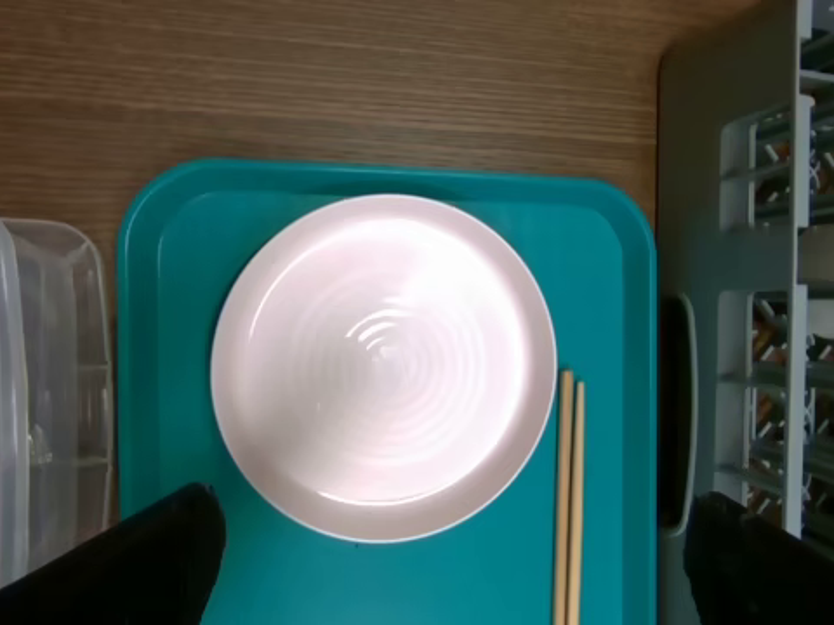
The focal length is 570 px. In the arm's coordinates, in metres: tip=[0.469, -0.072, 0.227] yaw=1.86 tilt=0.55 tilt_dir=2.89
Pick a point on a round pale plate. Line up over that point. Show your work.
Round pale plate: at (383, 348)
Going straight down, the gripper lands at: (331, 377)
Error right in the picture ≈ 0.029 m
Error up in the picture ≈ 0.015 m
Picture right, in the arm's axes = (cos(yaw), sin(yaw)) = (cos(1.86), sin(1.86)) = (-0.285, 0.958)
Picture up, in the arm's axes = (-sin(yaw), cos(yaw)) = (-0.958, -0.285)
Move = error right × picture right + error up × picture up = 0.029 × (-0.285, 0.958) + 0.015 × (-0.958, -0.285) = (-0.023, 0.024) m
Goal = tip + move = (0.469, -0.072) + (-0.023, 0.024) = (0.446, -0.048) m
Length of the move = √((-0.023)² + 0.024²) = 0.033 m
Already lined up (within 0.02 m)? 0.033 ≥ 0.02, so no
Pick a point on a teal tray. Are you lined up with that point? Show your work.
Teal tray: at (464, 575)
Going straight down, the gripper lands at: (331, 377)
Error right in the picture ≈ 0.079 m
Error up in the picture ≈ -0.121 m
Picture right, in the arm's axes = (cos(yaw), sin(yaw)) = (cos(1.86), sin(1.86)) = (-0.285, 0.958)
Picture up, in the arm's axes = (-sin(yaw), cos(yaw)) = (-0.958, -0.285)
Move = error right × picture right + error up × picture up = 0.079 × (-0.285, 0.958) + (-0.121) × (-0.958, -0.285) = (0.093, 0.110) m
Goal = tip + move = (0.469, -0.072) + (0.093, 0.110) = (0.562, 0.038) m
Length of the move = √(0.093² + 0.110²) = 0.144 m
Lined up (within 0.02 m)? 0.144 ≥ 0.02, so no
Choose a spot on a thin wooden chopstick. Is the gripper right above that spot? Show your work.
Thin wooden chopstick: at (565, 375)
Going straight down, the gripper lands at: (331, 377)
Error right in the picture ≈ 0.140 m
Error up in the picture ≈ -0.002 m
Picture right, in the arm's axes = (cos(yaw), sin(yaw)) = (cos(1.86), sin(1.86)) = (-0.285, 0.958)
Picture up, in the arm's axes = (-sin(yaw), cos(yaw)) = (-0.958, -0.285)
Move = error right × picture right + error up × picture up = 0.140 × (-0.285, 0.958) + (-0.002) × (-0.958, -0.285) = (-0.038, 0.135) m
Goal = tip + move = (0.469, -0.072) + (-0.038, 0.135) = (0.431, 0.063) m
Length of the move = √((-0.038)² + 0.135²) = 0.140 m
Lined up (within 0.02 m)? 0.140 ≥ 0.02, so no
